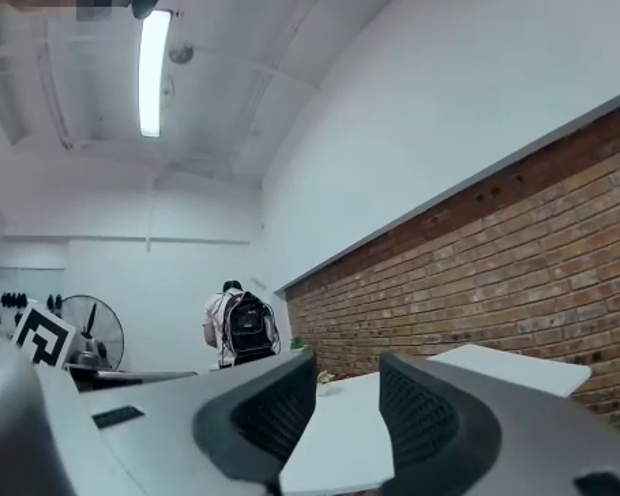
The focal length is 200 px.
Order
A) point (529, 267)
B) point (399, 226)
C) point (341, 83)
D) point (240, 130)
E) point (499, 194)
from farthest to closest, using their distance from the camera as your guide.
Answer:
1. point (240, 130)
2. point (341, 83)
3. point (399, 226)
4. point (499, 194)
5. point (529, 267)

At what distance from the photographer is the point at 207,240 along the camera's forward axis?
8.415 ft

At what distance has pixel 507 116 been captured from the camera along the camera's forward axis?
0.47m

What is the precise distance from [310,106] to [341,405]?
93.09 inches

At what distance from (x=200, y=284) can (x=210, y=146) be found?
1722mm

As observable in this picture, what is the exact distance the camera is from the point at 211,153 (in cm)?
257.4

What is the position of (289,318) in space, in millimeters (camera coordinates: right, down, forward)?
(-270, 872, 2502)

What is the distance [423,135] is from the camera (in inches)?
32.11

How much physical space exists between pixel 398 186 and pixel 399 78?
0.68 metres

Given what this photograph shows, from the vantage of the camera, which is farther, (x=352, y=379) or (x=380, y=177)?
(x=380, y=177)

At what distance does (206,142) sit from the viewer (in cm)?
239.2

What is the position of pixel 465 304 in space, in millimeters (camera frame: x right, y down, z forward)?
(693, 258, 739)

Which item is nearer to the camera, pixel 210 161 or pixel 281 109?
pixel 281 109

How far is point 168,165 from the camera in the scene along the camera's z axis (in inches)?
102.05

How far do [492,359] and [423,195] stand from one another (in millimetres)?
728

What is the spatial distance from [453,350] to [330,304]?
3.621ft

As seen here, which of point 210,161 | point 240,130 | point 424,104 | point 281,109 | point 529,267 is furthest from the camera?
point 210,161

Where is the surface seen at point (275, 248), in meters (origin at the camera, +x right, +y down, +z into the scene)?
(-0.410, 0.007, 2.479)

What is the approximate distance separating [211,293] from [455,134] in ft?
8.73

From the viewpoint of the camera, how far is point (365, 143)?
3.840 ft

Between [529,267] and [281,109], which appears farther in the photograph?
[281,109]

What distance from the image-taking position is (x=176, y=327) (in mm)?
2049

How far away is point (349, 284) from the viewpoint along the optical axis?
1494 millimetres
